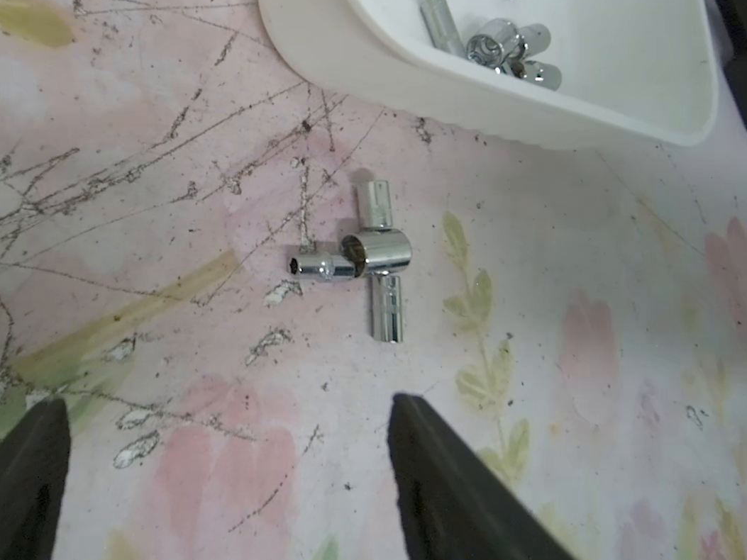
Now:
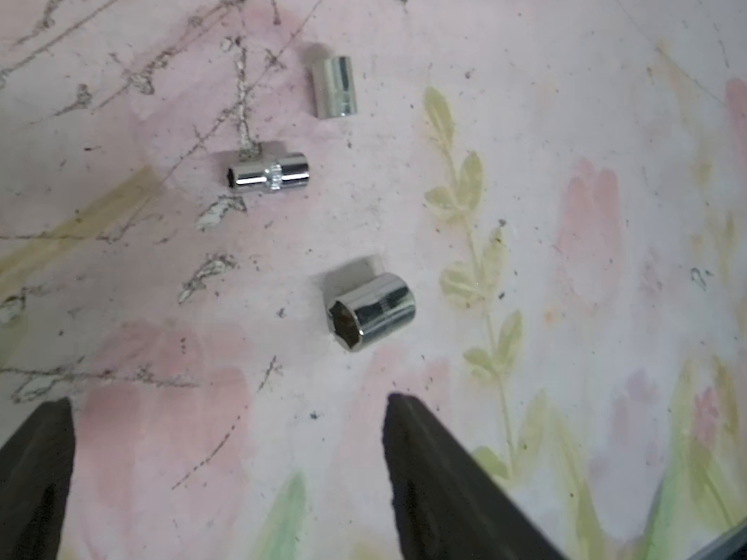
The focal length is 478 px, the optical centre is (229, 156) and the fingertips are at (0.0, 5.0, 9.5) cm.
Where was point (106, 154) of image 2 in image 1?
[203, 236]
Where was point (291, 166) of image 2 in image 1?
[340, 262]
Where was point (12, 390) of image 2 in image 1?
[117, 417]
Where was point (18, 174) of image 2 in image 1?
[141, 243]
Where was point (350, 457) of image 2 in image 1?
[376, 534]
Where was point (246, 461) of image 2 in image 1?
[290, 518]
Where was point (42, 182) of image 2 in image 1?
[157, 252]
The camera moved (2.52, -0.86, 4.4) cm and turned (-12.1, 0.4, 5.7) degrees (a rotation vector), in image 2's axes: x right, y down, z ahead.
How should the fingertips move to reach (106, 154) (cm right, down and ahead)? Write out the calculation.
In image 1: (203, 236)
Lens distortion: small
With the camera's turn undone = (203, 236) rotated by (12.1, -0.4, -5.7) degrees = (203, 137)
Parallax in x = 203 - 106 = 97 px
Pixels from centre = 203 - 229 = -26 px
Depth = (focal length · move right - pixels from centre · move ahead) / parallax = (478 · 2.52 - (-26) · 4.4) / 97 = (1204.56 - (-114.4)) / 97 = 1318.96 / 97 = 13.6 cm
Right of the camera = (x - centre x) · depth / focal length = (106 - 229) · 13.6 / 478 = -3.5 cm
Down from the camera = (y - centre y) · depth / focal length = (154 - 156) · 13.6 / 478 = -0.1 cm
From the fingertips = (right, down, depth) - fingertips = (-3.5, -0.1, 13.6) - (0.0, 5.0, 9.5) = (-3.5, -5.1, 4.1) cm
Would closing now pinch that exact spot? no
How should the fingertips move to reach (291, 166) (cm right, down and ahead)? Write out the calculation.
In image 1: (340, 262)
Lens distortion: small
With the camera's turn undone = (340, 262) rotated by (12.1, -0.4, -5.7) degrees = (339, 148)
Parallax in x = 339 - 291 = 48 px
Pixels from centre = 339 - 229 = 110 px
Depth = (focal length · move right - pixels from centre · move ahead) / parallax = (478 · 2.52 - 110 · 4.4) / 48 = (1204.56 - 484) / 48 = 720.56 / 48 = 15.0 cm
Right of the camera = (x - centre x) · depth / focal length = (291 - 229) · 15.0 / 478 = 1.9 cm
Down from the camera = (y - centre y) · depth / focal length = (166 - 156) · 15.0 / 478 = 0.3 cm
From the fingertips = (right, down, depth) - fingertips = (1.9, 0.3, 15.0) - (0.0, 5.0, 9.5) = (1.9, -4.7, 5.5) cm
Would closing now pinch that exact spot? no
